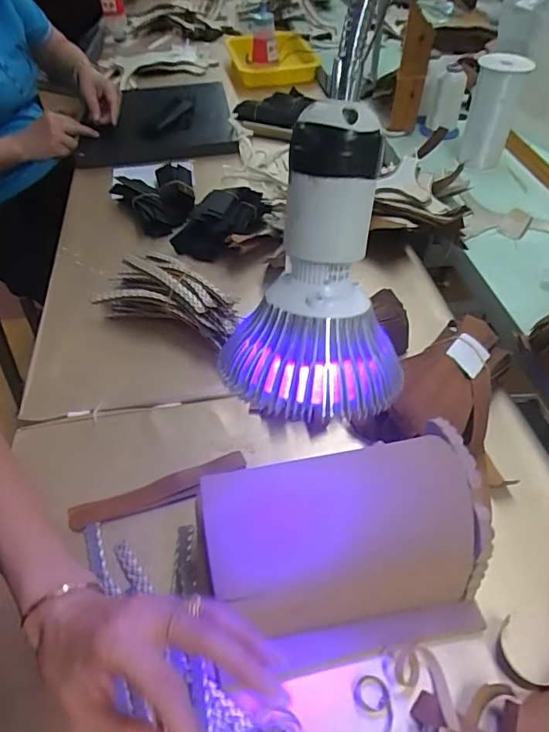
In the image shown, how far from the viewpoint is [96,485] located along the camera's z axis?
0.483 metres

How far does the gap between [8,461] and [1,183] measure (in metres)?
0.729

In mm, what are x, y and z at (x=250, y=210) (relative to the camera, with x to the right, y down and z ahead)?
(-34, -225, 725)

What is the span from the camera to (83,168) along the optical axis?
0.889 meters

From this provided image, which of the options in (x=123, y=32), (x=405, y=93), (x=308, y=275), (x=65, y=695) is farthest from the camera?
(x=123, y=32)

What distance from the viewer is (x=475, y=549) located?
356 mm

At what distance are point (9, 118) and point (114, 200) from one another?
278mm

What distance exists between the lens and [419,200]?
0.718m

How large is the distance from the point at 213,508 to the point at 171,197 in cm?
55.3

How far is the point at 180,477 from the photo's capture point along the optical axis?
0.481 m

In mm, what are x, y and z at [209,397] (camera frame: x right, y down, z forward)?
(-71, 34, 550)

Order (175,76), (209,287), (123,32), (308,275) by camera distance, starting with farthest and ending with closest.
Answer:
(123,32) > (175,76) > (209,287) > (308,275)

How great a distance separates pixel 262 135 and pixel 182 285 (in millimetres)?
478

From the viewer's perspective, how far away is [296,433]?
1.704 feet

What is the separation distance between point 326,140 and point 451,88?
78.7 centimetres

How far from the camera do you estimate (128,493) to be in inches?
18.72

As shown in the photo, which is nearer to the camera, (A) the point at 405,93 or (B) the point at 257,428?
(B) the point at 257,428

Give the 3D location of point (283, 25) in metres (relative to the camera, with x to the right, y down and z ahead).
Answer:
(0.023, -0.881, 1.299)

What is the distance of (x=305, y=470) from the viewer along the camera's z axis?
37.9 centimetres

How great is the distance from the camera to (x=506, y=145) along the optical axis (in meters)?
0.806

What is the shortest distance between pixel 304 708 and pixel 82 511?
24.8cm

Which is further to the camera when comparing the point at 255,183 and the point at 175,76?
the point at 175,76

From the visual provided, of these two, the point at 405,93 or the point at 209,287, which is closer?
the point at 209,287
